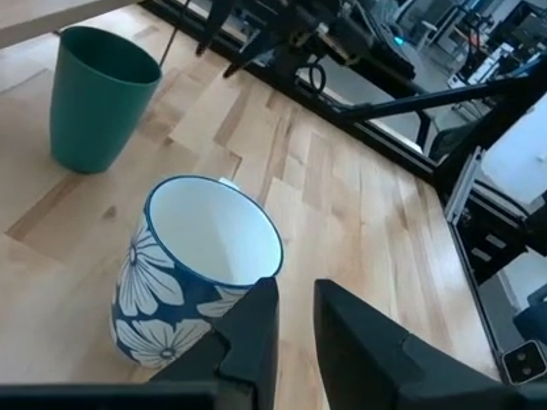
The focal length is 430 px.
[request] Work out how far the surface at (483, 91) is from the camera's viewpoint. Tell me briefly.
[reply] Approximately 76.5 centimeters.
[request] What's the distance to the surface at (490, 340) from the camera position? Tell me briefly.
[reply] 52.9 centimeters or so.
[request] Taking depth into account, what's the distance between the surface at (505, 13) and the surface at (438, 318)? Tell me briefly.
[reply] Around 403.3 centimeters, point to point.
